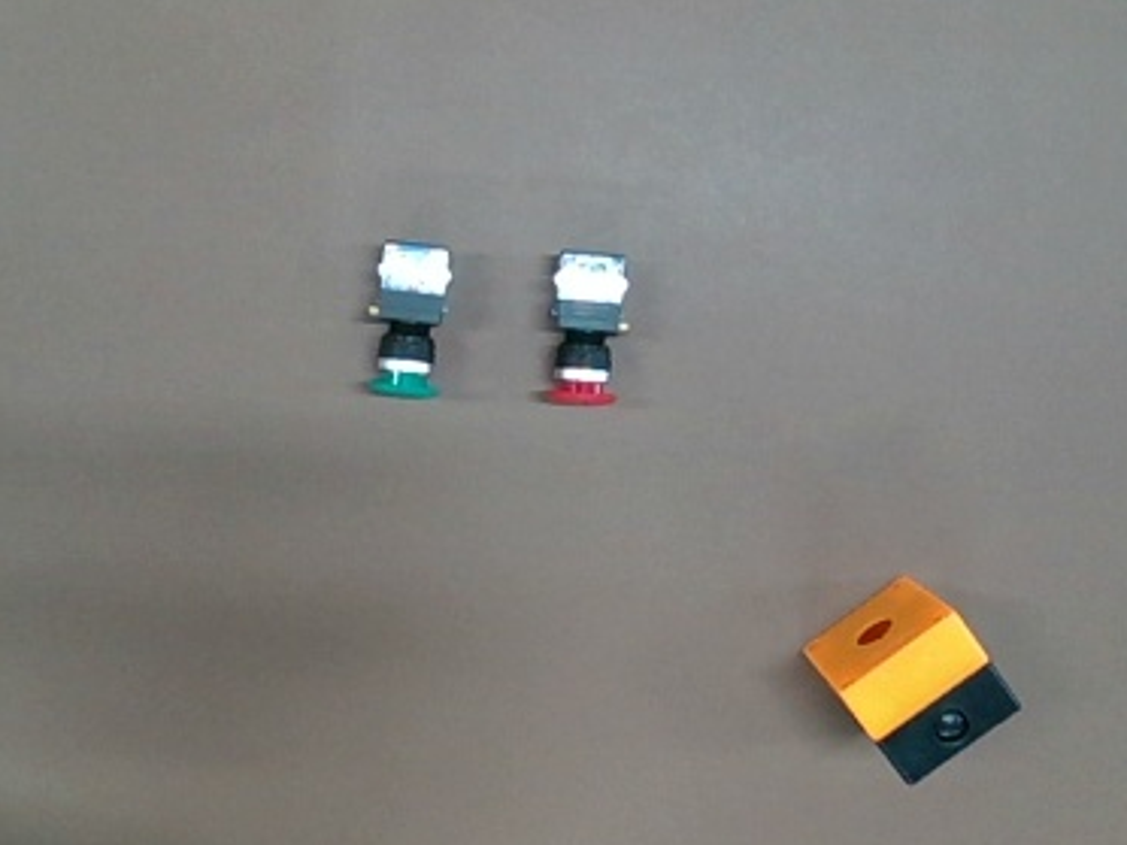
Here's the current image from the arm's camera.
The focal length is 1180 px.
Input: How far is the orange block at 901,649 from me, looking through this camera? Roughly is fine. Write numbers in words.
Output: fifty-nine centimetres
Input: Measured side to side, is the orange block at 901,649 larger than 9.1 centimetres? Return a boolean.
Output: false
